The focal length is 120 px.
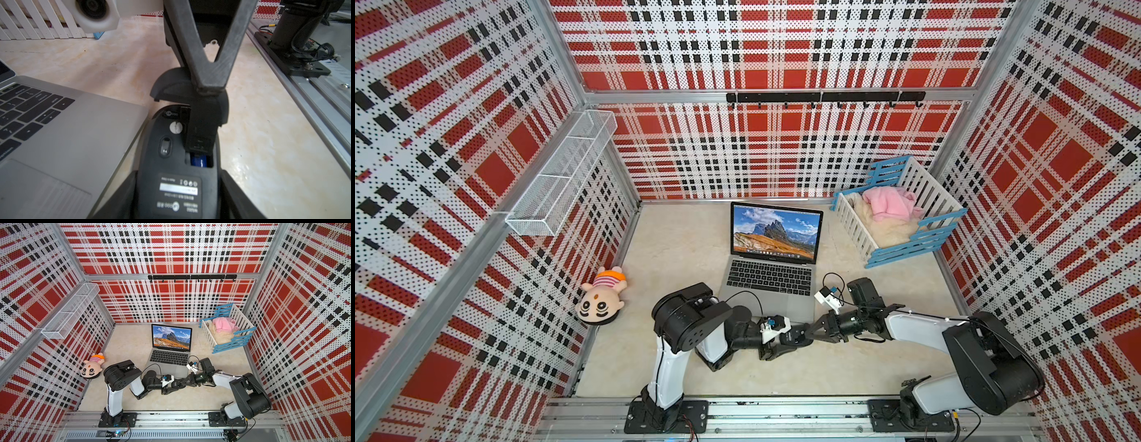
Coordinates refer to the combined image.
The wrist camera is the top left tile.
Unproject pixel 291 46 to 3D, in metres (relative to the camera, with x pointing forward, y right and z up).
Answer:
(0.234, 0.217, 0.109)

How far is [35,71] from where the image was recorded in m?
0.202

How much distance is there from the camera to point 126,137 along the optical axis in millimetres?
114

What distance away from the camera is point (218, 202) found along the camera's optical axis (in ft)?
0.233

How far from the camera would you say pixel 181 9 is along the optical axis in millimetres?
70

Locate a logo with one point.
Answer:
(171, 113)

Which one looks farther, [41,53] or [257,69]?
[41,53]

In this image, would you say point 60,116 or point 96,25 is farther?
point 60,116

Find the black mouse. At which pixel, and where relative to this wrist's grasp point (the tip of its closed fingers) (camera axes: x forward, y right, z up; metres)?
[150,170], offset (-0.018, -0.017, 0.014)

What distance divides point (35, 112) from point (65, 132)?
0.051m

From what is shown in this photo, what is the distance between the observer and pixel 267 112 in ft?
0.499

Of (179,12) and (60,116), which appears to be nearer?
(179,12)

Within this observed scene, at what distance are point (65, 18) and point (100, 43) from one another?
85 mm

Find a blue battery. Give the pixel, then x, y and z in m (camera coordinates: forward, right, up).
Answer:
(198, 161), at (0.081, 0.014, -0.033)

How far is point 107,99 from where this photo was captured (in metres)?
0.148

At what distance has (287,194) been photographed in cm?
9.5

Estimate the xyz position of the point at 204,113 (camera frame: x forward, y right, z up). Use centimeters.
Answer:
(7.7, 1.7, -0.3)

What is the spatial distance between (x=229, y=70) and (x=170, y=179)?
0.224ft

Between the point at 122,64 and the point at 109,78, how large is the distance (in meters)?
0.042

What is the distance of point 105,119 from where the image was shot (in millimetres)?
128
